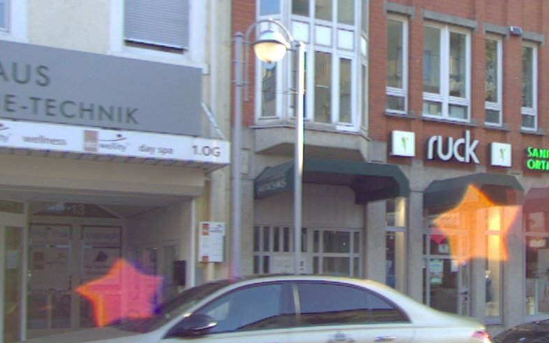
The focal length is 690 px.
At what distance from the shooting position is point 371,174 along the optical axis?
1078 cm

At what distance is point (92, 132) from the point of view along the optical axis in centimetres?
879

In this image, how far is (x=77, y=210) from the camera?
15100 mm

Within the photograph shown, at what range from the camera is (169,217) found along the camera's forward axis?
1146cm

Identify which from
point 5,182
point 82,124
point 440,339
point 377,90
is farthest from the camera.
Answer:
point 377,90

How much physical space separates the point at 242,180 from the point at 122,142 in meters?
2.33

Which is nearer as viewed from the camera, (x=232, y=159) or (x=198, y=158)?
(x=232, y=159)

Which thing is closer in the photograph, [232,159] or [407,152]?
[232,159]

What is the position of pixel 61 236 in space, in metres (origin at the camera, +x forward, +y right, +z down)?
(14.92, -4.45, 1.32)

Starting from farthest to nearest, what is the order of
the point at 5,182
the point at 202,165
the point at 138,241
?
1. the point at 138,241
2. the point at 202,165
3. the point at 5,182

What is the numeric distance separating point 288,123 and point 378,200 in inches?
83.5

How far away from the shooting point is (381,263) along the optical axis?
11540 millimetres

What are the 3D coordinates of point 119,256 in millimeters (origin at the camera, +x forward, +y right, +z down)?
(15327, -3357, 1799)

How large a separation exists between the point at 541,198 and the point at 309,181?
432 centimetres

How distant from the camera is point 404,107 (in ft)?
39.7

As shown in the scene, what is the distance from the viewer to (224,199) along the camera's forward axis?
34.7 feet

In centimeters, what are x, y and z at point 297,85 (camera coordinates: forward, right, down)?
(925, 32, -108)

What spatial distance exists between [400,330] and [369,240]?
5058 mm

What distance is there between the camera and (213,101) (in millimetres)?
10718

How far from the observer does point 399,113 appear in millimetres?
11944

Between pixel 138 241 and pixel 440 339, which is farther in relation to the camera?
pixel 138 241

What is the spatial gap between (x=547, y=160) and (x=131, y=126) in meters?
8.01

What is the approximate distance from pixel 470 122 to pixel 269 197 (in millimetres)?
4147
